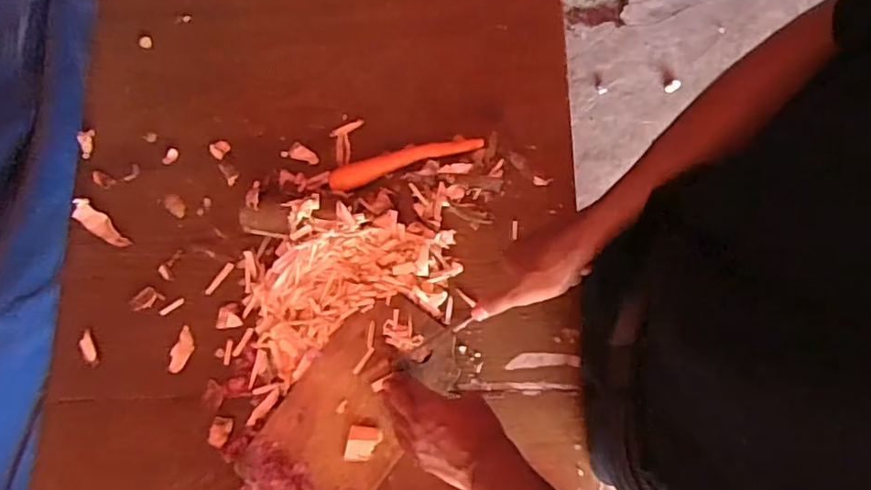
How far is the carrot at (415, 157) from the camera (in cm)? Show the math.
Endpoints: (328, 187), (481, 138)
Actual size ≈ 18.8 cm
Size in the image = √((481 − 328)² + (187 − 138)²) = 161 px
Focal length ≈ 600 px
Depth = focal length × actual size / size in the image = 600 × 18.8 / 161 = 70.1 cm
